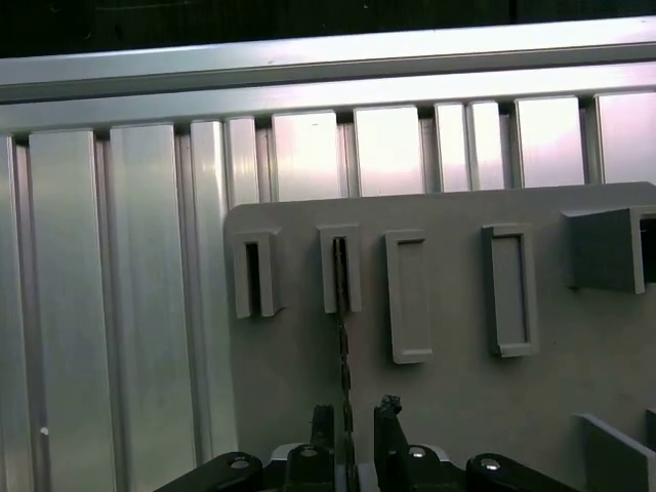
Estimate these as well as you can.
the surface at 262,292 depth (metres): 0.165
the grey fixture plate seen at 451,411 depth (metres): 0.189
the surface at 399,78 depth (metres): 0.196
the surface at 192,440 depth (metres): 0.195
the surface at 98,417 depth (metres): 0.195
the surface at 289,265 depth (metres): 0.189
